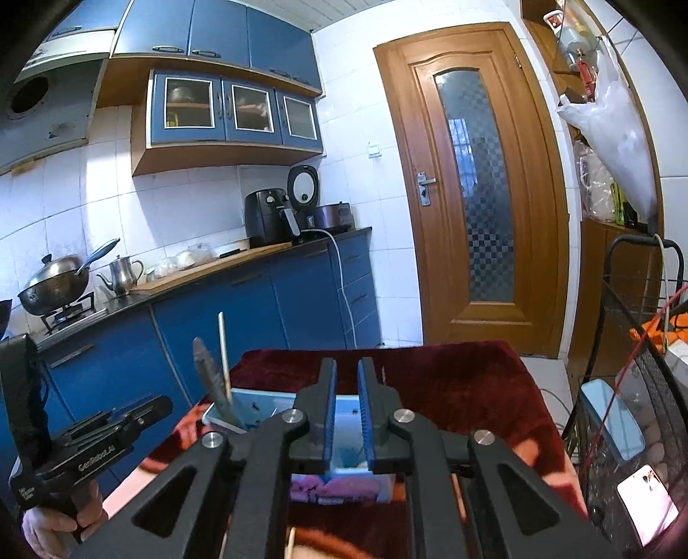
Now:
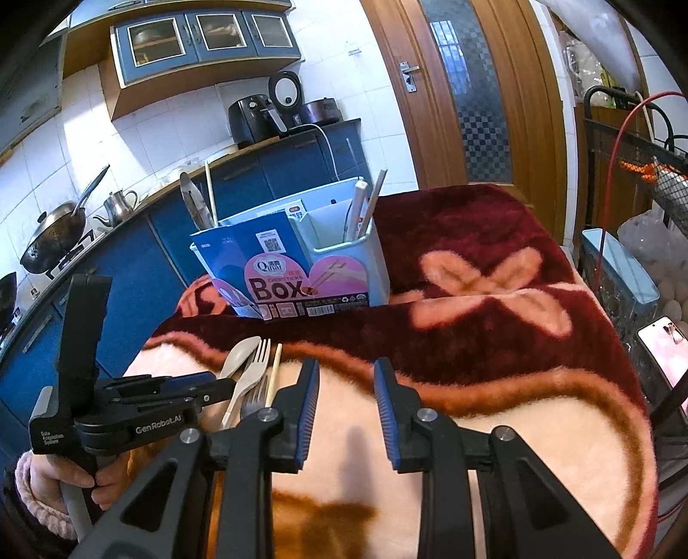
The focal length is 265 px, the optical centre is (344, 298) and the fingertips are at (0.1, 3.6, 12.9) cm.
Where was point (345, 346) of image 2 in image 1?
[354, 540]
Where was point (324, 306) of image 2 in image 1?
[334, 499]
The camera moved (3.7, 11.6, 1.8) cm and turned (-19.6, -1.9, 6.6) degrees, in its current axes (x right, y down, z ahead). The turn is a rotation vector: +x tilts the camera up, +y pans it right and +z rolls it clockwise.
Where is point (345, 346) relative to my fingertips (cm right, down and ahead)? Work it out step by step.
Match in image 1: (354, 540)
Lens distortion: too large to triangulate
Estimated depth ≈ 21.6 cm
Right of the camera = (x - centre x) · depth / focal length = (345 - 344) · 21.6 / 265 = 0.1 cm
Down from the camera = (y - centre y) · depth / focal length = (346 - 298) · 21.6 / 265 = 3.9 cm
From the fingertips = (right, down, depth) - fingertips = (0.1, 3.9, 21.6) - (0.1, 3.6, 12.9) = (0.0, 0.3, 8.7) cm
Would the fingertips close on that exact spot? no
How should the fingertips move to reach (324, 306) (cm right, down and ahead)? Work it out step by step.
Match in image 1: (334, 499)
Lens distortion: too large to triangulate
Estimated depth ≈ 25.4 cm
Right of the camera = (x - centre x) · depth / focal length = (324 - 344) · 25.4 / 265 = -1.9 cm
Down from the camera = (y - centre y) · depth / focal length = (306 - 298) · 25.4 / 265 = 0.8 cm
From the fingertips = (right, down, depth) - fingertips = (-1.9, 0.8, 25.4) - (0.1, 3.6, 12.9) = (-2.0, -2.8, 12.5) cm
Would the fingertips close on that exact spot? no
